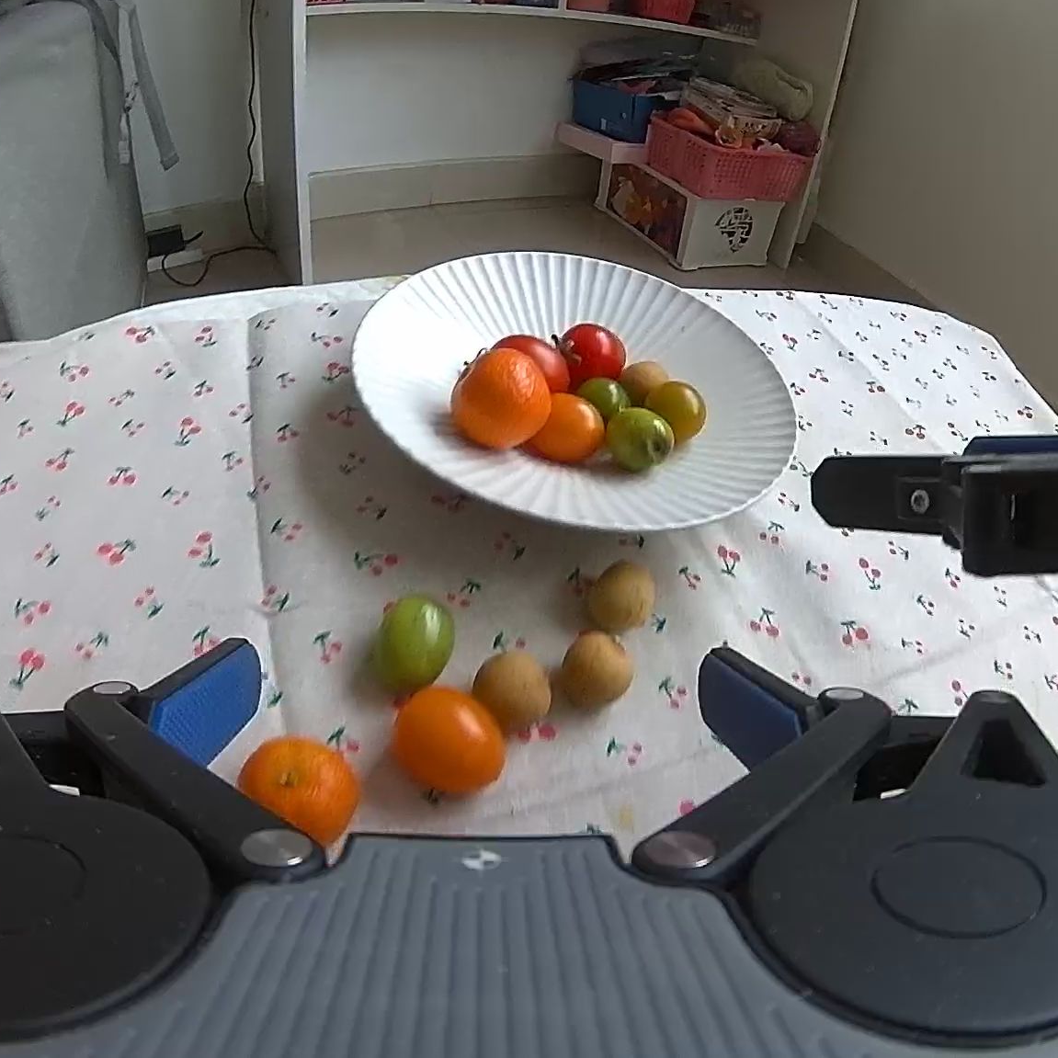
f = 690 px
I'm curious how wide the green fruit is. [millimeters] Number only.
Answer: 27
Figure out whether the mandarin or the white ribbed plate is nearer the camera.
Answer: mandarin
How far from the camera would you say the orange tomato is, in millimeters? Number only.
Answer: 201
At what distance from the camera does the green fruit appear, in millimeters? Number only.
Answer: 228
